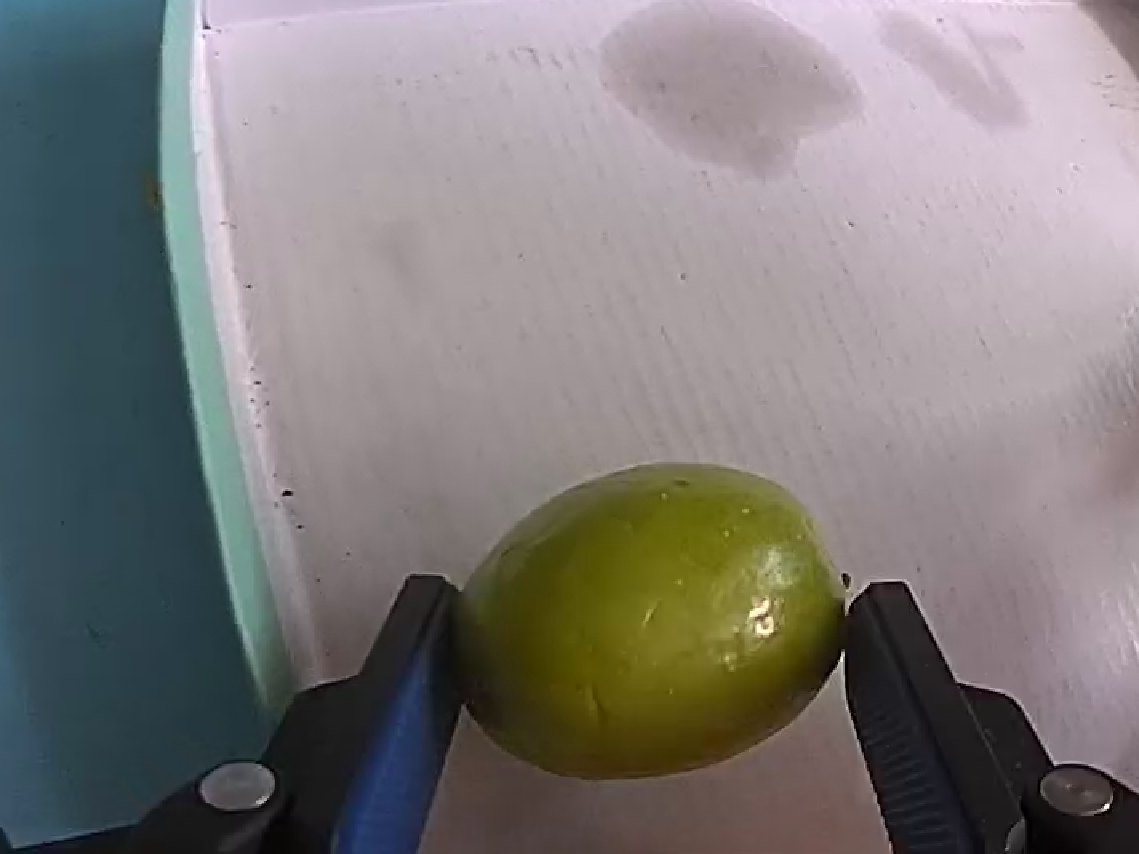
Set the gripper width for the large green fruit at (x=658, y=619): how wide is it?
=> Around 45mm, I'd say.
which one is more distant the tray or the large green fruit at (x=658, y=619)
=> The tray is farther.
